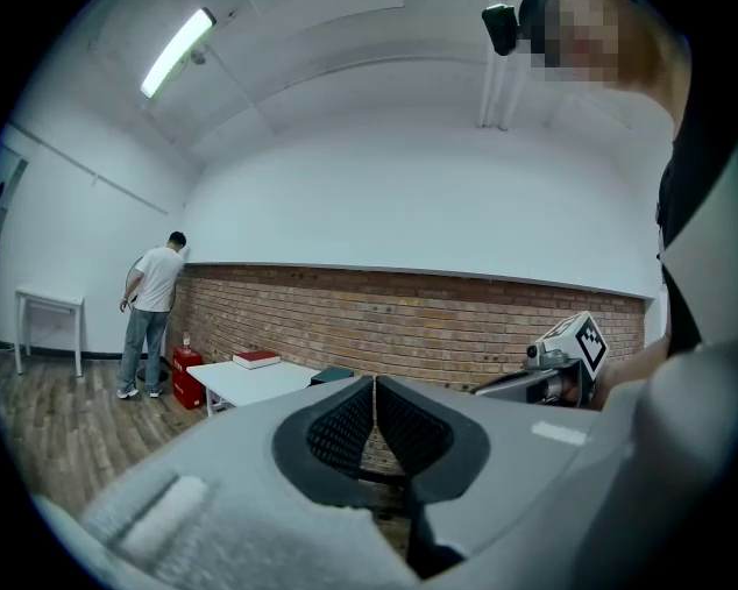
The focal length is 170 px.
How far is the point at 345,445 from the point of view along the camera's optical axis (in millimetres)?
69

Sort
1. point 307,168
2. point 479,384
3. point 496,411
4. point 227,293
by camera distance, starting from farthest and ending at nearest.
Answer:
1. point 227,293
2. point 307,168
3. point 479,384
4. point 496,411

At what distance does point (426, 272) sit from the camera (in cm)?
93.1

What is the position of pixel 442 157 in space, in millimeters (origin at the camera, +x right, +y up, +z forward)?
(511, 953, 976)

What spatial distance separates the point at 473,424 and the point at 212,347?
2038 millimetres

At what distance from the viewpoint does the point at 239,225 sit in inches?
50.69

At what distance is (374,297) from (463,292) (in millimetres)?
542

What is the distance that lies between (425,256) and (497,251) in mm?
415

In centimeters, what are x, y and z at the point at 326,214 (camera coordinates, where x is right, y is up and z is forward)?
(-28.2, 53.4, 108.8)

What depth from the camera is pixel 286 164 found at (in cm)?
129.3

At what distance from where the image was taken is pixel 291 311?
118.3 cm

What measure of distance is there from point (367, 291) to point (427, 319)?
1.323 feet

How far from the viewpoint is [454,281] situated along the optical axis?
989mm

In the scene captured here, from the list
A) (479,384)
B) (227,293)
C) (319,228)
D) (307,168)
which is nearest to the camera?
(479,384)

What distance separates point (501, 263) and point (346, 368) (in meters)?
1.087

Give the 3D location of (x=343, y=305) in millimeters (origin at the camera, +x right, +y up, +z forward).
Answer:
(-160, -67, 1109)

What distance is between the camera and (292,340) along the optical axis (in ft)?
3.751

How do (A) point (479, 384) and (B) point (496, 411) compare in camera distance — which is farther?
(A) point (479, 384)

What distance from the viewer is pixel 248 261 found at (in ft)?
3.877

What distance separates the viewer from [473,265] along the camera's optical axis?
33.46 inches

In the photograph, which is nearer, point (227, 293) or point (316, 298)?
point (316, 298)

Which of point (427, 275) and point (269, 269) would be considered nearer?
point (427, 275)

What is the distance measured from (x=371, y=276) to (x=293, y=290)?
575 millimetres
